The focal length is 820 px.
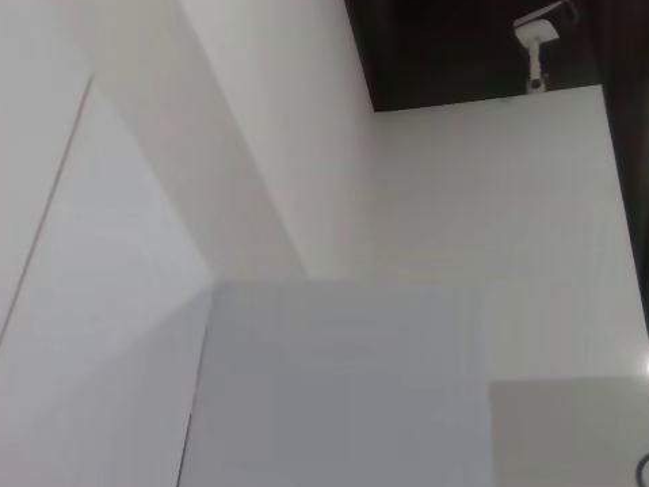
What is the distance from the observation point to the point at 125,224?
3.082ft

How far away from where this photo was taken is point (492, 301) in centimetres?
219.3

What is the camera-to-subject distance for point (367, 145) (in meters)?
2.513

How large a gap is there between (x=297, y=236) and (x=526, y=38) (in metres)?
1.191

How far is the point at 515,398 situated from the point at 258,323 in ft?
3.508

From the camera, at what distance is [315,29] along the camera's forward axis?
2039 mm

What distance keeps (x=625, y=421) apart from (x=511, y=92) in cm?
115.3

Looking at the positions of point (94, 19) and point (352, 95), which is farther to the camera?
point (352, 95)

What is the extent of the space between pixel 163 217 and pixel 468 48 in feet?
5.676

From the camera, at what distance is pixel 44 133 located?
79.5 centimetres

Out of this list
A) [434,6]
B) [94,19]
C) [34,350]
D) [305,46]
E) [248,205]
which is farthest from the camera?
[434,6]

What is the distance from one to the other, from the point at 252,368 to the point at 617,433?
3.776 ft

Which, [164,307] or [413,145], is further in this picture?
[413,145]

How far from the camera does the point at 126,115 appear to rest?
3.495 ft

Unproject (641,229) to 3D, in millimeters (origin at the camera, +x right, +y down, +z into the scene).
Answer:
(1490, -62, 3959)

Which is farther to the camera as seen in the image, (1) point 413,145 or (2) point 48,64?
(1) point 413,145

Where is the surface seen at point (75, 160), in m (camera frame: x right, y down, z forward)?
(-0.255, -0.085, 0.844)

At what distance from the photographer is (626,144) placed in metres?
3.581

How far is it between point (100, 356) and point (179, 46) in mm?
565

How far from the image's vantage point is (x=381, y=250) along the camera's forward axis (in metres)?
2.366

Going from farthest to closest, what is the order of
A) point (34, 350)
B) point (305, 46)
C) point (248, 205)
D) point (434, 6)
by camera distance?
point (434, 6), point (305, 46), point (248, 205), point (34, 350)

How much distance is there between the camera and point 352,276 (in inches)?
84.79

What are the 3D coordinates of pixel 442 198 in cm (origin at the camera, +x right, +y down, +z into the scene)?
(34.6, -13.1, 243.8)
